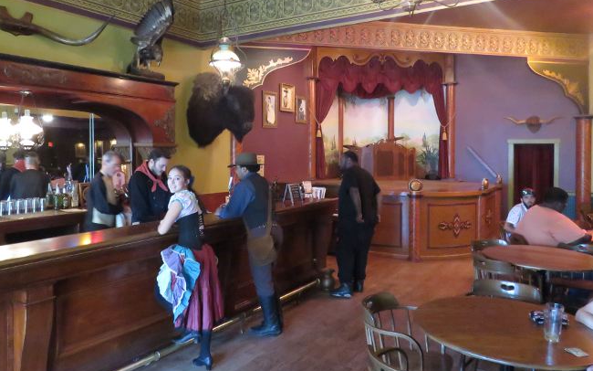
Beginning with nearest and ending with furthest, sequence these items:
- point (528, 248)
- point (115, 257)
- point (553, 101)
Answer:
point (115, 257) → point (528, 248) → point (553, 101)

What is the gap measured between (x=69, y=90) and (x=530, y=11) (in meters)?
6.99

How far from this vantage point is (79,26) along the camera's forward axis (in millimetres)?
5334

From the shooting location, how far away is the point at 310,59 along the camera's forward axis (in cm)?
955

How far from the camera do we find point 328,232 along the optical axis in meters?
6.14

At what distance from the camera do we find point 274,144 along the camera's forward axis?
8800 mm

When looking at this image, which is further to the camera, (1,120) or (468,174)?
(468,174)

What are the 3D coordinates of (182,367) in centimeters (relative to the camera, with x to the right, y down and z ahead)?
(-85, 136, 371)

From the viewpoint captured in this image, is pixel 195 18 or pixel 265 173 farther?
pixel 265 173

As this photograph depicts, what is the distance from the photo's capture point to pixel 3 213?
513cm

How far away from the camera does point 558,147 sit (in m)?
10.4

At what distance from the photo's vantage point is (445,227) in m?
7.91

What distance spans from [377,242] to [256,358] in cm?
449

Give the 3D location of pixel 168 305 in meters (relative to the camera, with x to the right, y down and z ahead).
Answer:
(-0.90, 0.84, 3.49)

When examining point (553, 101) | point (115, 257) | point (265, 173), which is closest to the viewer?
point (115, 257)

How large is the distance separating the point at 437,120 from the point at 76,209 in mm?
8456

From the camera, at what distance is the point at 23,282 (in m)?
2.77

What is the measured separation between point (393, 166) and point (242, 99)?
5.16 m

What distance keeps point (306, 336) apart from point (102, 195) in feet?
7.17

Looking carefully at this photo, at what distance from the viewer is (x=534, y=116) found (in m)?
10.6

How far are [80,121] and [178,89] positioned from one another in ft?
4.29

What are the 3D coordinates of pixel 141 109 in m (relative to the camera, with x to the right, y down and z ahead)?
(-1.77, -0.87, 5.77)

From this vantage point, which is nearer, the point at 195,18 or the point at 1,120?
the point at 1,120
